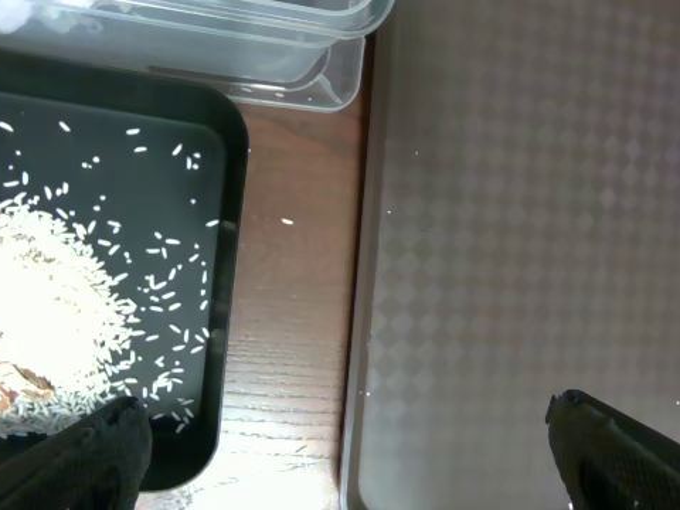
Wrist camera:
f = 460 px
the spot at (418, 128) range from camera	10.7 in
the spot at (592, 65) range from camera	11.8 in
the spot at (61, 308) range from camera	9.1 in
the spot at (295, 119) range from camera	10.1 in
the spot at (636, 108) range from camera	12.2 in
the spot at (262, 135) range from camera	9.9 in
